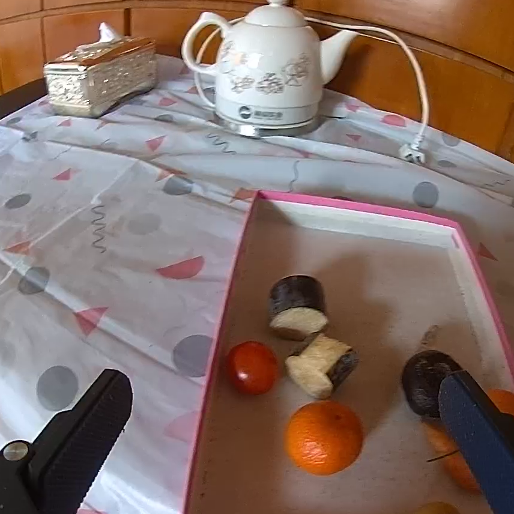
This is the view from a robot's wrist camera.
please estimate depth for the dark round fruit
~19.3 centimeters
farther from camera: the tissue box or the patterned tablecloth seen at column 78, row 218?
The tissue box
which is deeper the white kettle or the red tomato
The white kettle
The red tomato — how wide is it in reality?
~2.7 centimeters
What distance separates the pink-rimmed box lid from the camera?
~28.2 centimeters
